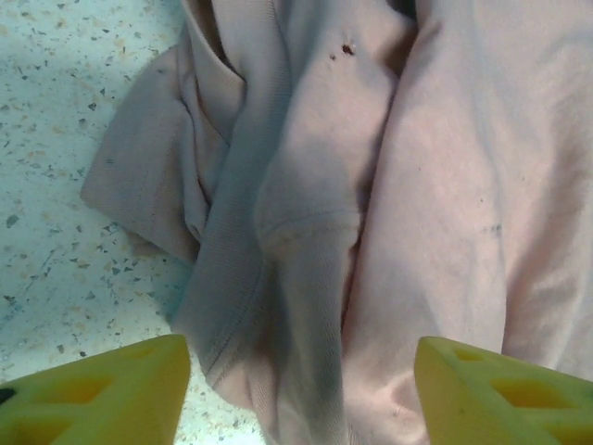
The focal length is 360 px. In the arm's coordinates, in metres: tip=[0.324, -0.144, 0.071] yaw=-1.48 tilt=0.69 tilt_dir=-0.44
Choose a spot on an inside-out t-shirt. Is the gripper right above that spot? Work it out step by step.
Inside-out t-shirt: at (307, 184)
Going straight down, the gripper lands at: (266, 333)
Offset right in the picture ≈ 0.005 m
Offset up in the picture ≈ 0.047 m
Picture right, in the arm's axes = (cos(yaw), sin(yaw)) = (cos(-1.48), sin(-1.48)) = (0.091, -0.996)
Picture up, in the arm's axes = (-sin(yaw), cos(yaw)) = (0.996, 0.091)
Move = offset right × picture right + offset up × picture up = 0.005 × (0.091, -0.996) + 0.047 × (0.996, 0.091) = (0.047, -0.001) m
New position = tip + move = (0.324, -0.144) + (0.047, -0.001) = (0.371, -0.145) m
Distance to move = √(0.047² + (-0.001)²) = 0.047 m
Lined up (within 0.02 m)? 0.047 ≥ 0.02, so no
